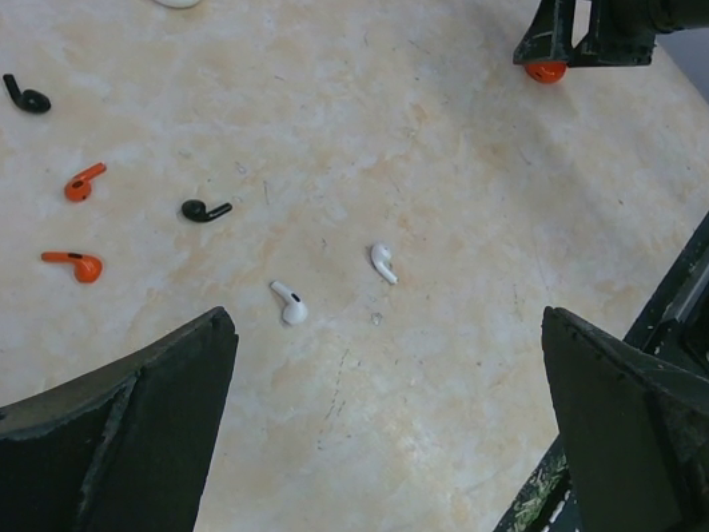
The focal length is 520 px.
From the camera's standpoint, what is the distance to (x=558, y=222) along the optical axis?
48.0 cm

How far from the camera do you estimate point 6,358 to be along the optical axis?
0.952 feet

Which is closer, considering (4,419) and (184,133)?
(4,419)

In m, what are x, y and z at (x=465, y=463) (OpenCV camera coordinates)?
(0.079, 0.139, 0.367)

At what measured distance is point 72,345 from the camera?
30.4 cm

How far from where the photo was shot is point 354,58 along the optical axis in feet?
1.486

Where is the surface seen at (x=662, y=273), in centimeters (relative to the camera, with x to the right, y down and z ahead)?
(31.5, 0.8, 51.2)

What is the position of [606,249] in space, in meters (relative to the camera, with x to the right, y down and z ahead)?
(0.246, -0.016, 0.492)

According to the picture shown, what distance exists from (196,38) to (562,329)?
0.374 metres

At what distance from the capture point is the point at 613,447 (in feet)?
0.325

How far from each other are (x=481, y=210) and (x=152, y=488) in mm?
389

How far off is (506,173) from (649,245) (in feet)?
0.595

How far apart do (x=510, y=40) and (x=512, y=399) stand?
0.377m

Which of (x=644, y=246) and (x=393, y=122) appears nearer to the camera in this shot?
(x=393, y=122)

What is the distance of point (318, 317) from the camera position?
0.363 metres

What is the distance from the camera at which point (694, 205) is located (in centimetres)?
57.1

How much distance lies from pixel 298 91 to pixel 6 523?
392mm

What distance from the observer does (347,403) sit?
0.350m

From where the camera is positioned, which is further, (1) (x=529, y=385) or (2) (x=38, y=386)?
(1) (x=529, y=385)

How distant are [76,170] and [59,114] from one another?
41 mm

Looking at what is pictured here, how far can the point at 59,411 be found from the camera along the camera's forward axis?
82 millimetres

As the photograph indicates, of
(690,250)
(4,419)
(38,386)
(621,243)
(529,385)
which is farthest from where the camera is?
(690,250)

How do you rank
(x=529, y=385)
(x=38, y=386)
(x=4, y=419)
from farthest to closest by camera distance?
(x=529, y=385) > (x=38, y=386) > (x=4, y=419)
